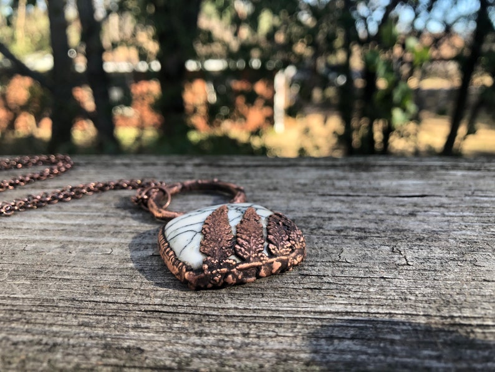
In camera coordinates, the copper electroformed pendant seen at 227,240 has a depth of 11.9 cm.
The depth of the copper bail seen at 186,186 is 16.0 cm.
The range from the camera to pixel 451,255 is 12.5 cm.
The distance of the white stone seen at 192,228 from the copper bail seen at 186,186 is about 3.6 cm.
The estimated distance from pixel 451,255 to the copper electroformed pendant seen at 227,240 is 4.8 cm.
The range from the camera to the white stone seen at 192,228 is 12.5 cm.
